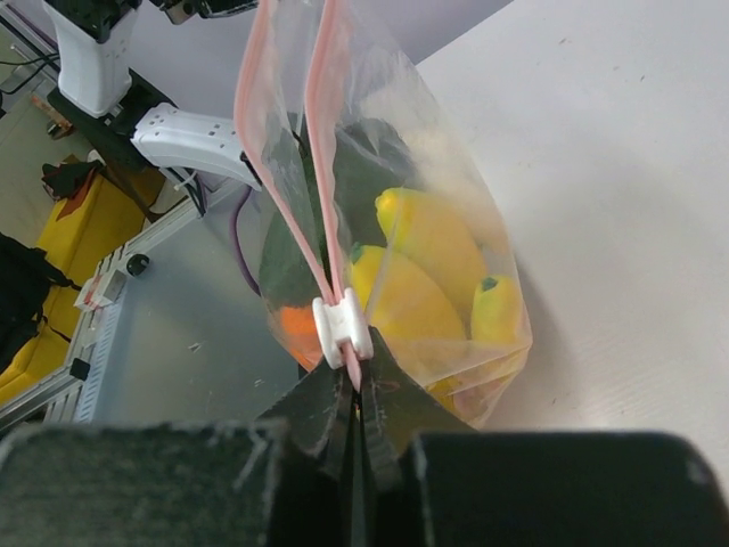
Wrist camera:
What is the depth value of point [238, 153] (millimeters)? 500
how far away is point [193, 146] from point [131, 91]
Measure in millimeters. 115
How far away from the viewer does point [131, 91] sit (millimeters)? 560
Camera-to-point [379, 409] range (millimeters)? 82
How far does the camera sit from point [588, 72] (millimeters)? 505
